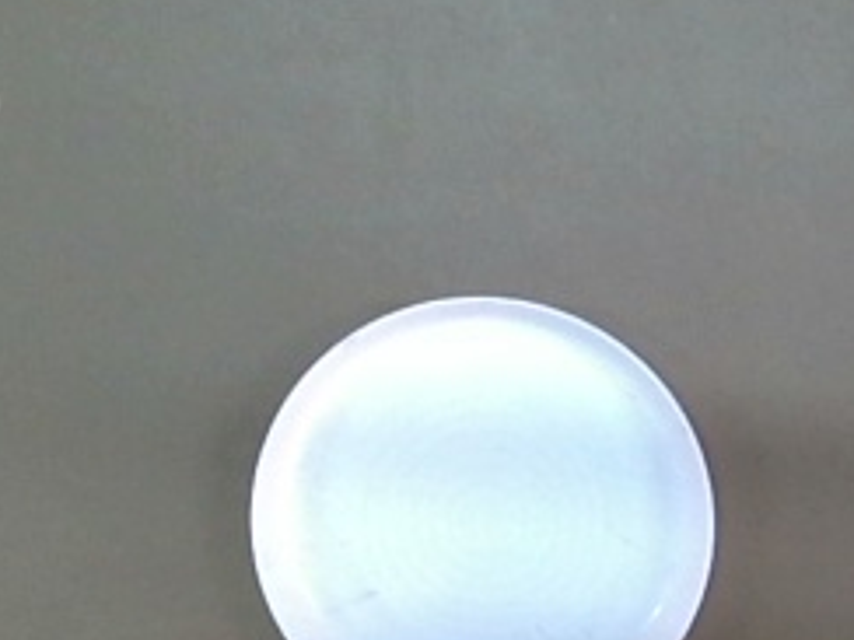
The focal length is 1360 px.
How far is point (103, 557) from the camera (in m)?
0.564
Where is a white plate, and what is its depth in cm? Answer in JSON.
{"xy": [477, 501], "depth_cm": 55.5}
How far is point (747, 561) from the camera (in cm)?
56.4
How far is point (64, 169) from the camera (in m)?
0.532
